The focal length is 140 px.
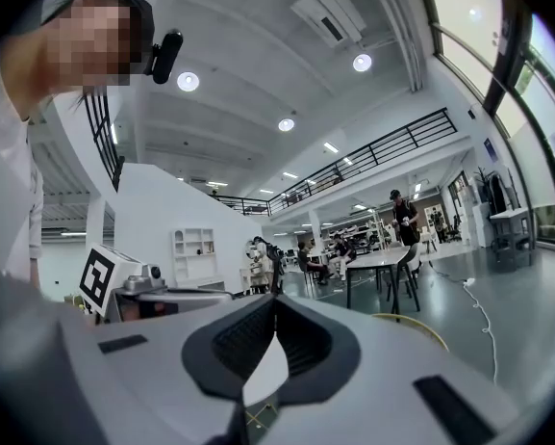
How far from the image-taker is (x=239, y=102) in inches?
132.62

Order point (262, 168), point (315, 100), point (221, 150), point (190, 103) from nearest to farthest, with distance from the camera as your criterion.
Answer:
1. point (190, 103)
2. point (315, 100)
3. point (221, 150)
4. point (262, 168)

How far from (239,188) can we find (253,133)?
3565 mm

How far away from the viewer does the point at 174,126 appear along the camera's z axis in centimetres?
339.2

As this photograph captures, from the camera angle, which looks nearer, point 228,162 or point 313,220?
point 313,220

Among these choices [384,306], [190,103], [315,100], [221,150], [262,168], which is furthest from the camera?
[262,168]

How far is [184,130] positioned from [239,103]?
1.909 m

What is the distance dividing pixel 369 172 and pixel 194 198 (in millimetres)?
4381

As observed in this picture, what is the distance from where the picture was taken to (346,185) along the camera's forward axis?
3.820 meters

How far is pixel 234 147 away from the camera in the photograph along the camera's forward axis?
4.946 meters

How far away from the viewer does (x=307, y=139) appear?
4.694 m

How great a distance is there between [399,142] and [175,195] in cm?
552.0

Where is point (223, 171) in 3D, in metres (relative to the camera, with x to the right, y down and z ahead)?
(-2.402, -2.256, 6.078)

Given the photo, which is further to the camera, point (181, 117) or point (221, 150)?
point (221, 150)

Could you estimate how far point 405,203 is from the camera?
6.870ft

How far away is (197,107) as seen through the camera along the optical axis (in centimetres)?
312.9

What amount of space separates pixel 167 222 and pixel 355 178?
4617mm

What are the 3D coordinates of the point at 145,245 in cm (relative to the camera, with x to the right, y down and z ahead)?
(-237.4, 40.0, 206.9)

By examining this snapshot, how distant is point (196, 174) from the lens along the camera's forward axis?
19.044ft

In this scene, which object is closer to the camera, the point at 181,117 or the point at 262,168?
the point at 181,117

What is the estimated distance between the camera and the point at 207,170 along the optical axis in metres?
5.684

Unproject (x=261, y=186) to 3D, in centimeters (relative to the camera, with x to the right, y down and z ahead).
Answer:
(-82.2, -180.8, 711.4)

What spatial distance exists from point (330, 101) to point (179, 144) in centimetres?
523.5
